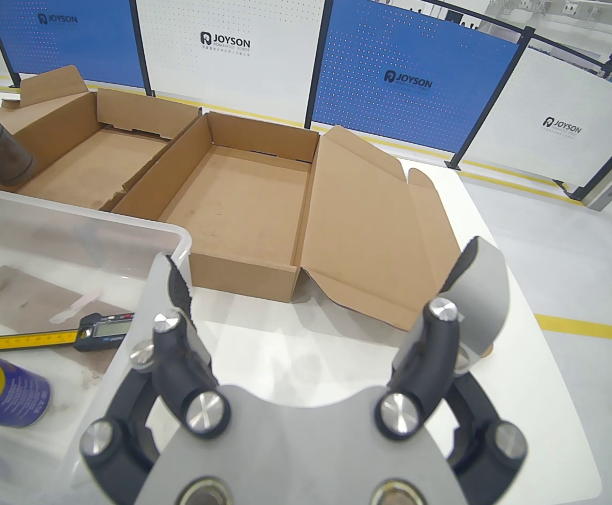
The camera is separated from pixel <258, 138> by 0.5 m.
The distance from the camera to pixel <77, 45> comes out to 2.0 m.
The vector from pixel <77, 45> to pixel <396, 86> has a length of 2.8 m.
Pixel <258, 138> and pixel <543, 43> are 2.6 m apart.
